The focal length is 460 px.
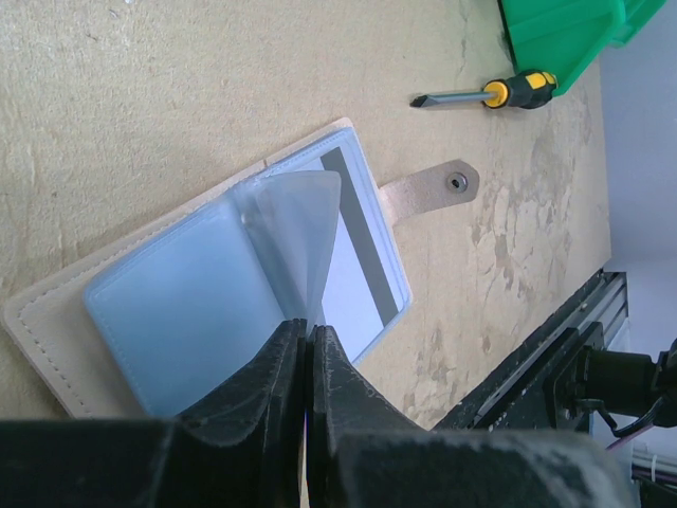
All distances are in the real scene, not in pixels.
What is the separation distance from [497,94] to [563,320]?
0.275 meters

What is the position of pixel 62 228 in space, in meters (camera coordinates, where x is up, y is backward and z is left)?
(0.007, -0.124, 0.077)

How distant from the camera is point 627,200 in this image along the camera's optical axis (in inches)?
26.81

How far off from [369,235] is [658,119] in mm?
635

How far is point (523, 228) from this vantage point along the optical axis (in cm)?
39.4

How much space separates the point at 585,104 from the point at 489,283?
369 millimetres

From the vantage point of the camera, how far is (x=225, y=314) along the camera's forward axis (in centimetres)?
15.8

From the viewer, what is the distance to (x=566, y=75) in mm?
361

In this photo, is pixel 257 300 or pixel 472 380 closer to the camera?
pixel 257 300

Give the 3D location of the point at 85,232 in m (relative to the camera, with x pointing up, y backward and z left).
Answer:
(0.006, -0.129, 0.073)

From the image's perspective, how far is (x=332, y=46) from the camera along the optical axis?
0.692 feet

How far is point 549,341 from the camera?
1.468 feet

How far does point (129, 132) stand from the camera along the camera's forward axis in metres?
0.139

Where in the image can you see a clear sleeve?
(300, 228)

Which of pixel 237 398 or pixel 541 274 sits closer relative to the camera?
pixel 237 398

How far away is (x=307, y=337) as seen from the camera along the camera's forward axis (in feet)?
0.441

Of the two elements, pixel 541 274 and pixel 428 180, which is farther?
pixel 541 274

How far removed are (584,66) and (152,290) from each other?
0.358 meters
